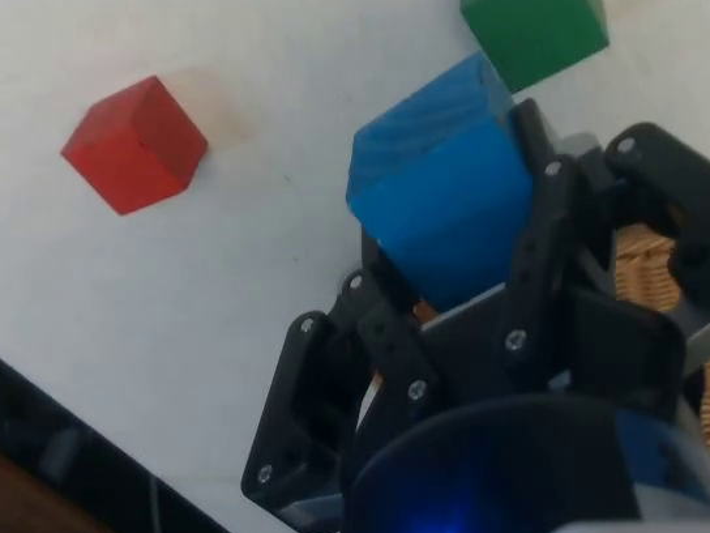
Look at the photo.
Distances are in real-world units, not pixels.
Q1. What is the Euclidean distance between point x=620, y=22 and point x=22, y=209? Use a full sentence.
A1. distance from point x=620, y=22 to point x=22, y=209 is roughly 39cm

Q2. Judging by depth only, is point x=345, y=133 nearer to the viewer than point x=272, y=250?
A2. yes

Q3. Is it point x=146, y=438 or point x=22, y=209 that's farther from the camera? Use a full sentence.
A3. Ranking point x=146, y=438 and point x=22, y=209 by depth, the farther comes out as point x=146, y=438.

Q4. What's the depth to point x=620, y=22? Use a full sentence.
A4. Point x=620, y=22 has a depth from the camera of 40cm.

